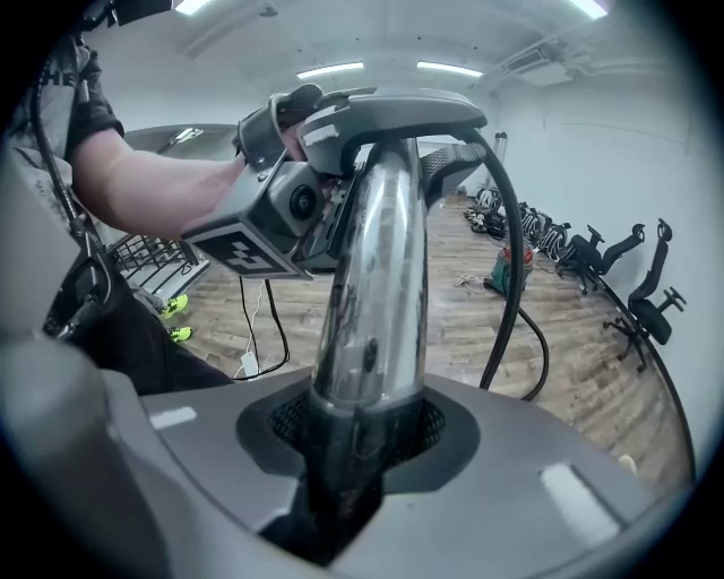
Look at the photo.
the cleaner at 498,275 range from camera:
1.3 m
camera-nearest of pixel 241,364 and pixel 472,190:
pixel 241,364
front-most of pixel 493,312, pixel 442,226:
pixel 493,312
camera-to-pixel 315,322 distance:
1.2 m
